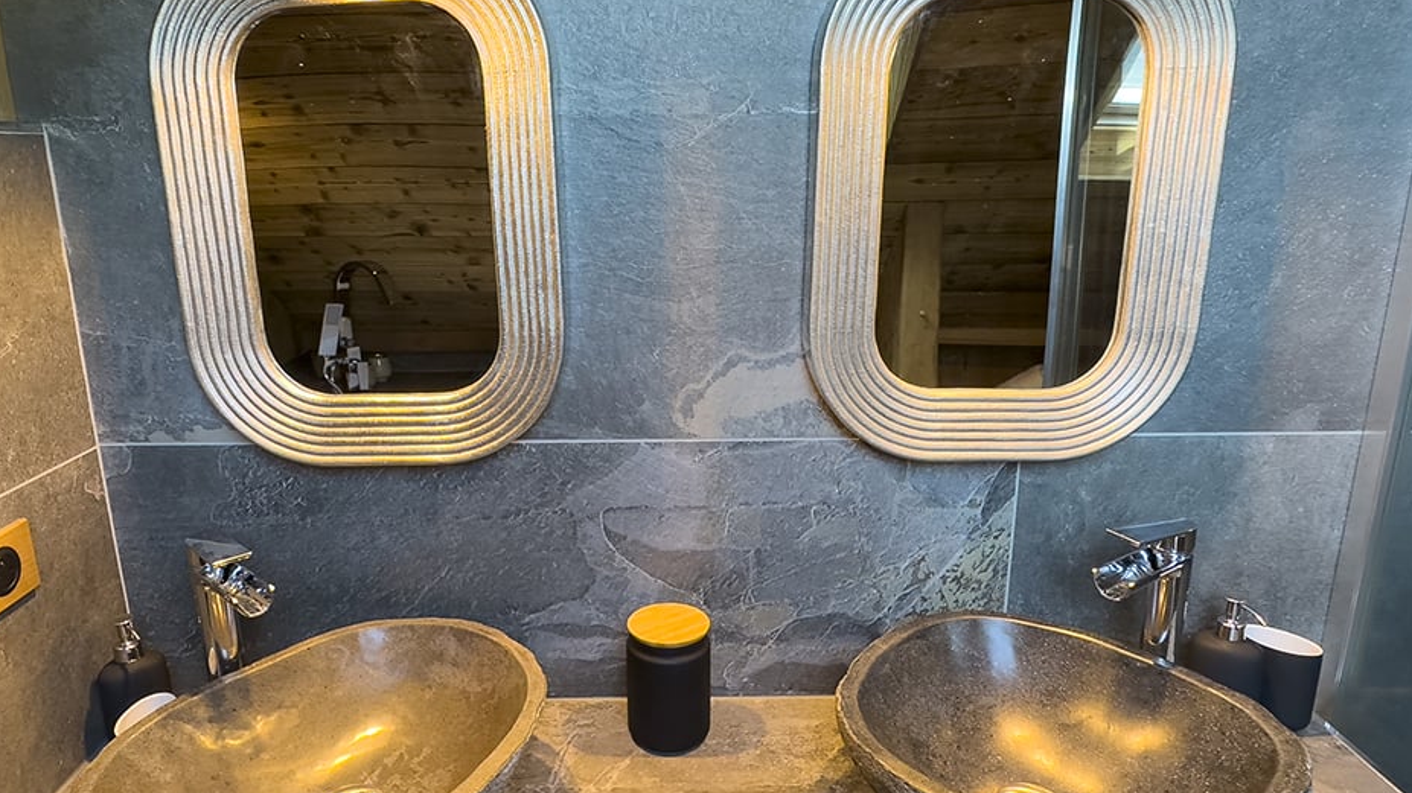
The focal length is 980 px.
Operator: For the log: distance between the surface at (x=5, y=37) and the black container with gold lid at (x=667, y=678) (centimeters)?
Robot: 96.7
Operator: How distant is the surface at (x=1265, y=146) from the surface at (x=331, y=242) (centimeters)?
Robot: 99.3
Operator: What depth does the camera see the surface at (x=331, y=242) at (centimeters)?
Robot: 107.5
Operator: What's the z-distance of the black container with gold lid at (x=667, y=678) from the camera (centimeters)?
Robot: 105.8
